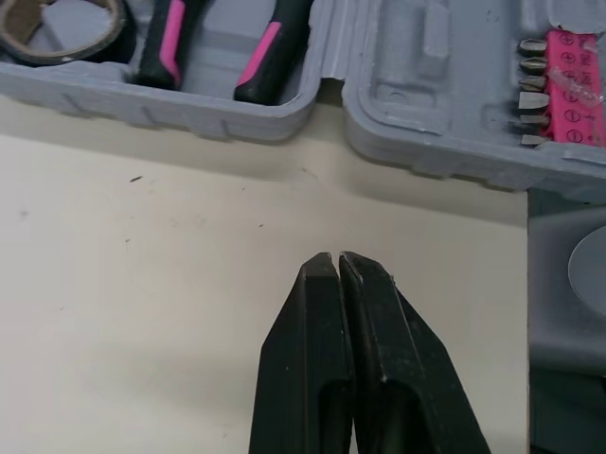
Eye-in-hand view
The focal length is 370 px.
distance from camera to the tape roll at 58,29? I'd say 129 mm.
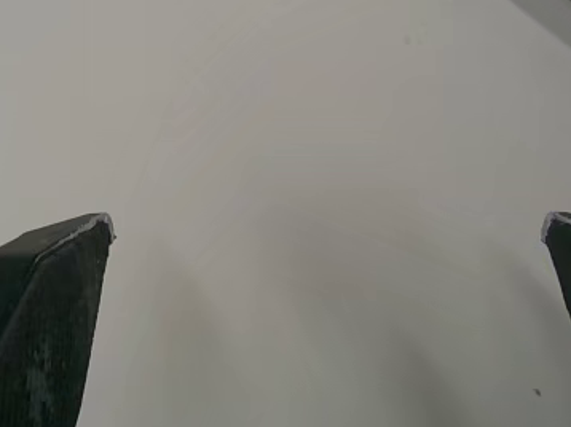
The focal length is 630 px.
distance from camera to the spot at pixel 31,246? I'd say 79 mm.
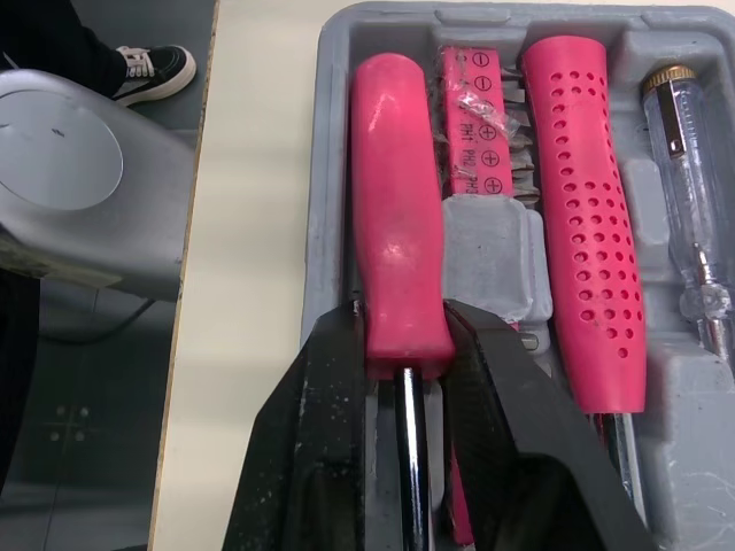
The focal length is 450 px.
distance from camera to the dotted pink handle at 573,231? I'd say 110 mm.
